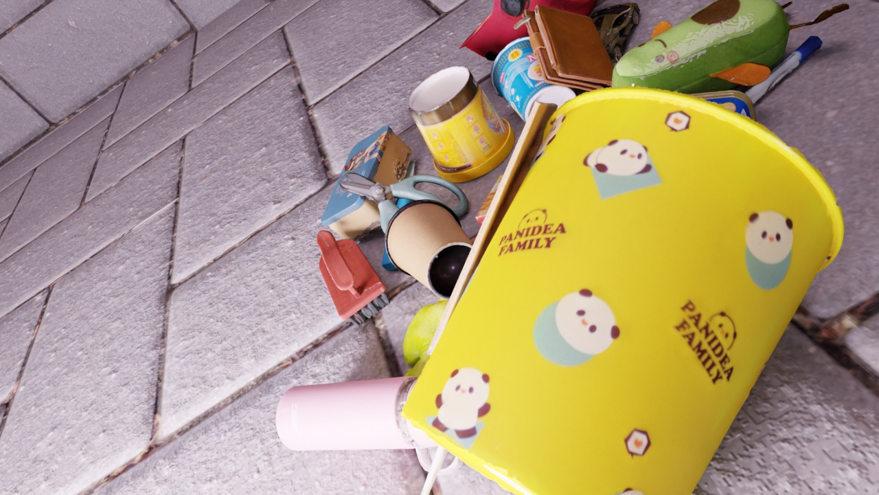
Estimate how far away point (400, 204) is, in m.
0.847
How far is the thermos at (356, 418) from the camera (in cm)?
59.9
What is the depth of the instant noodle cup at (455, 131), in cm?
84.5
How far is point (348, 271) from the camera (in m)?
0.750
